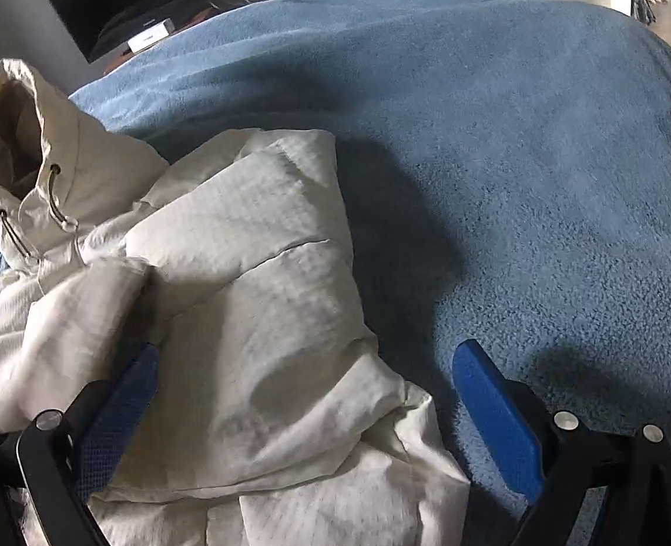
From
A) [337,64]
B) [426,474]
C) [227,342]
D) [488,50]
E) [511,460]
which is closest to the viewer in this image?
[511,460]

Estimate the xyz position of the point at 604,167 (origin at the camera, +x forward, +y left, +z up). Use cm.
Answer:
(17.4, -16.9, 6.1)

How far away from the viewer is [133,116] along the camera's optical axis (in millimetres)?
450

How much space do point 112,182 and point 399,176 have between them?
256 millimetres

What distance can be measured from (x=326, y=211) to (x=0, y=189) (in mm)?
386

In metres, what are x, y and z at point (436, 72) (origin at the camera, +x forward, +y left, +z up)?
(0.278, -0.093, 0.174)

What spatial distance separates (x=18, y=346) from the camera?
263 millimetres

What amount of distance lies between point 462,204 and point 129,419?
21.5 centimetres

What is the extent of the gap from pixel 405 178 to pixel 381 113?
8.3 cm

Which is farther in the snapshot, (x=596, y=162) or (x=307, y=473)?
(x=596, y=162)

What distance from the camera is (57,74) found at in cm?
127.4

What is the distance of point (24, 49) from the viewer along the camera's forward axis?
1091mm

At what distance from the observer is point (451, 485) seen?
112 millimetres

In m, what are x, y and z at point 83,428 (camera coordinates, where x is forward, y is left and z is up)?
(0.063, 0.056, -0.037)

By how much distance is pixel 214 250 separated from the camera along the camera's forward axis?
21.1 centimetres

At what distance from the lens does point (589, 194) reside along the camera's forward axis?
17.5cm

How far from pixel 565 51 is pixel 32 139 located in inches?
22.96

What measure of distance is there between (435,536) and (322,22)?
529 millimetres

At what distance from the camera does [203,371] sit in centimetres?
16.8

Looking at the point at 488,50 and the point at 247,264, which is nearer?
the point at 247,264

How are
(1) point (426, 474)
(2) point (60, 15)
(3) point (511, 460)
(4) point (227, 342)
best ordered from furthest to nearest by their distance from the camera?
(2) point (60, 15)
(4) point (227, 342)
(1) point (426, 474)
(3) point (511, 460)

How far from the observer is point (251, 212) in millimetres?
219

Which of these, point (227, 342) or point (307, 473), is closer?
point (307, 473)
